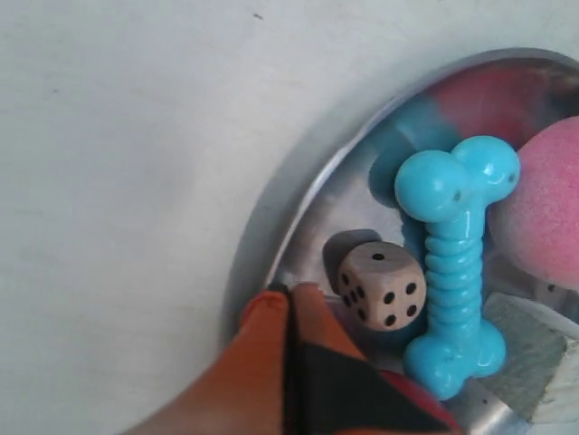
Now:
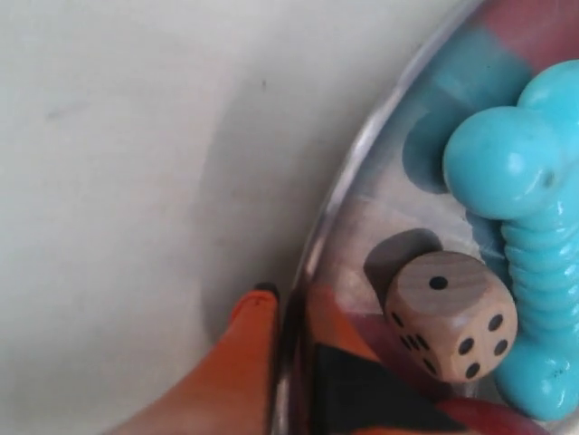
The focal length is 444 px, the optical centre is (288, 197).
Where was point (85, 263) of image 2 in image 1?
out of view
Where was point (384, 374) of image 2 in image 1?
on the gripper
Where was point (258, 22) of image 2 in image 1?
out of view
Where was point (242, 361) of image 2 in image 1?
on the gripper
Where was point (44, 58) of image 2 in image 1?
out of view
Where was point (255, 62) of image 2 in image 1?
out of view
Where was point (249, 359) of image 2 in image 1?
on the gripper
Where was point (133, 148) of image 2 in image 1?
out of view
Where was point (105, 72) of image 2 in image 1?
out of view
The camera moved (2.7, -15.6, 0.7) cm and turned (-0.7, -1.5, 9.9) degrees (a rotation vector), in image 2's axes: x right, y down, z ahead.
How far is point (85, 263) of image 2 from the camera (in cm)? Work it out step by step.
Match in image 1: out of view, so can't triangulate
Depth by eye ≈ 12.0 cm
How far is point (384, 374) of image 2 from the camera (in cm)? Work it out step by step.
Match in image 1: it moves with the camera, so can't triangulate
Depth by eye ≈ 7.7 cm
